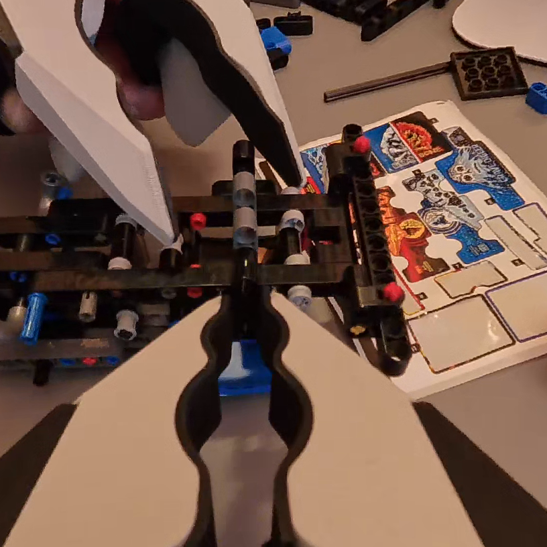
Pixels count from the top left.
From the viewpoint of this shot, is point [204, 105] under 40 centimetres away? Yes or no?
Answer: yes
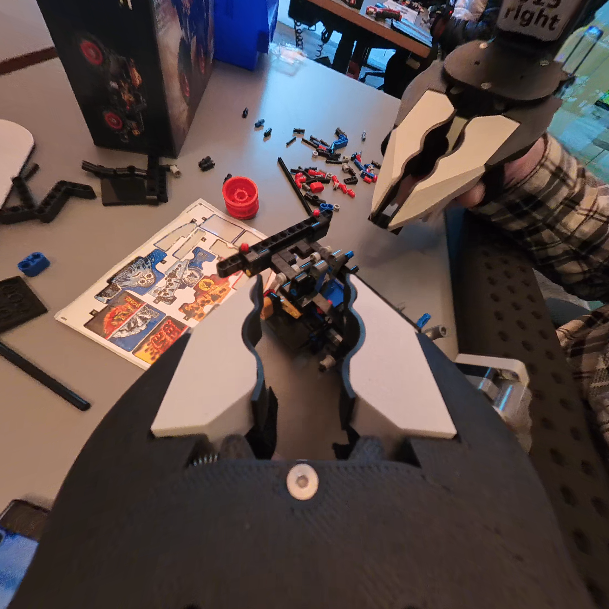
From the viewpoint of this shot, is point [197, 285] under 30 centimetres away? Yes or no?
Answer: yes
